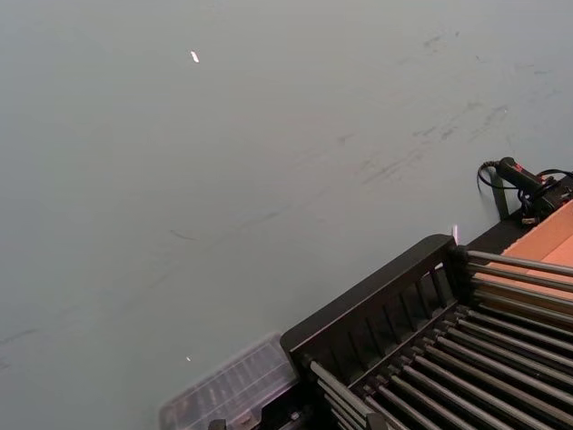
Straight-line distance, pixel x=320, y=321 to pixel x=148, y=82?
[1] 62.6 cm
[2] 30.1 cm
[2] 30.1 cm
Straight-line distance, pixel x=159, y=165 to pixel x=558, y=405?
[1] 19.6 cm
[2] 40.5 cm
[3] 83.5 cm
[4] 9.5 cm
[2] 40.5 cm
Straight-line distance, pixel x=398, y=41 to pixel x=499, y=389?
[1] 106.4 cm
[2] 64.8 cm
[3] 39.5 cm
[3] 39.5 cm
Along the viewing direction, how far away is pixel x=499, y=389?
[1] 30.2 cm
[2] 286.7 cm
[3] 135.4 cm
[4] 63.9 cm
[1] 30.2 cm
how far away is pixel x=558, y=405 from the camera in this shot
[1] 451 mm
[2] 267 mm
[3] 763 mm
[2] 267 mm
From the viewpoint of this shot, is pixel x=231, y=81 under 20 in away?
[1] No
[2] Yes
[2] Yes
